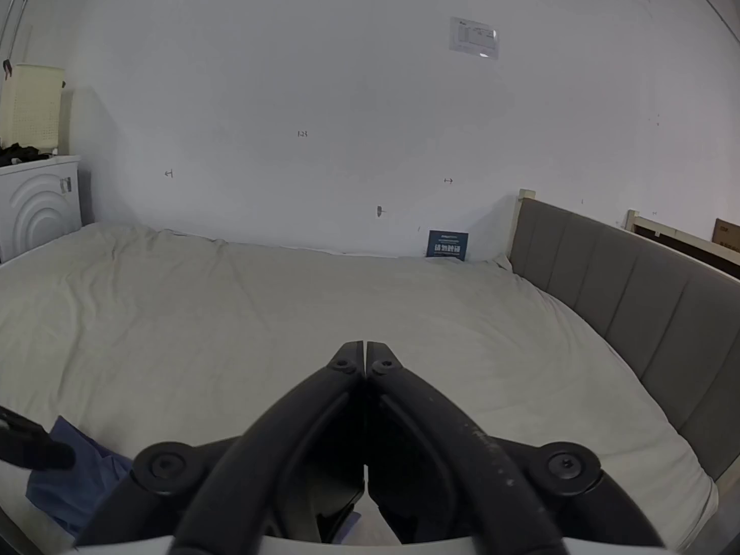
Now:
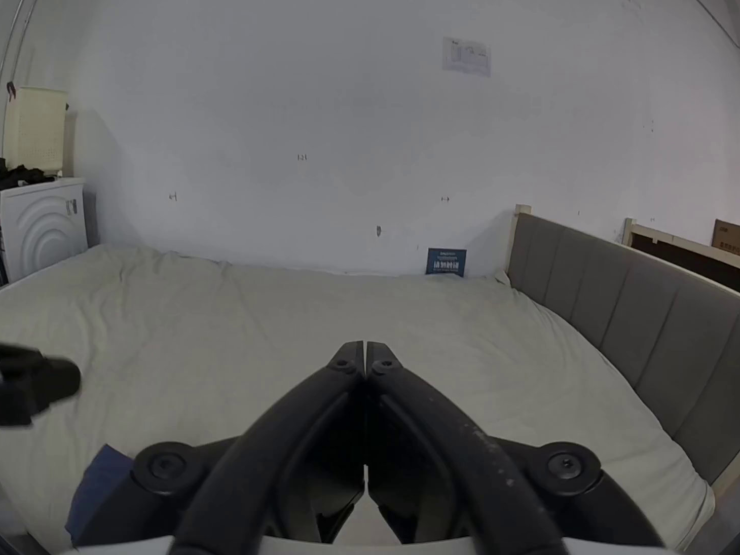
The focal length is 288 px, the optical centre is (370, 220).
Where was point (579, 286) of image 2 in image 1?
[584, 273]
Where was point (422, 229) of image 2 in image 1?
[423, 212]
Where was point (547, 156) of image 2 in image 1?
[552, 143]
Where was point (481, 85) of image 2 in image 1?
[488, 67]
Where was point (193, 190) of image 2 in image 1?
[189, 167]
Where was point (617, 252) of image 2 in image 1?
[625, 239]
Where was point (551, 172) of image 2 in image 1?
[556, 158]
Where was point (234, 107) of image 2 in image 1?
[234, 82]
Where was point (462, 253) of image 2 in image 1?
[464, 236]
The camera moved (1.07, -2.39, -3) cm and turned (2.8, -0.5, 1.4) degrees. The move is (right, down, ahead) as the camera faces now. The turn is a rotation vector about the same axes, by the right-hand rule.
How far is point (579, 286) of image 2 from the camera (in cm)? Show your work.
Same point in image 1: (584, 273)
Lens distortion: too large to triangulate
Depth by eye ≈ 67.4 cm
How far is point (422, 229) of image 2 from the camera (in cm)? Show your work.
Same point in image 1: (423, 212)
Lens distortion: small
Corrected for the turn = (423, 212) rotated by (-2.8, 0.5, -1.4) degrees = (426, 225)
Disparity in x = 426 - 422 = 4 px, too small to triangulate
Depth by eye ≈ 121.6 cm
